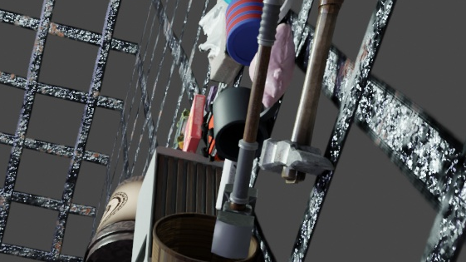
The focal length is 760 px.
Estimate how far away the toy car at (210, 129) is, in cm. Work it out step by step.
Endpoints: (212, 106), (219, 161)
Physical size: about 8.5 cm
Apparent size = sqrt((219 - 212)^2 + (161 - 106)^2) = 55 px
Distance from the camera = focal length * physical size / apparent size = 760 * 8.5 / 55 = 117.5 cm
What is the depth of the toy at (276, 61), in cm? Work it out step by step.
Endpoints: (291, 27), (262, 102)
Physical size: about 10.1 cm
Apparent size = sqrt((291 - 262)^2 + (102 - 27)^2) = 80 px
Distance from the camera = focal length * physical size / apparent size = 760 * 10.1 / 80 = 96.0 cm
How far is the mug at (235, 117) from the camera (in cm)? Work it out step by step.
Endpoints: (233, 86), (233, 162)
Physical size: about 10.2 cm
Apparent size = 162 - 86 = 76 px
Distance from the camera = focal length * physical size / apparent size = 760 * 10.2 / 76 = 102.0 cm
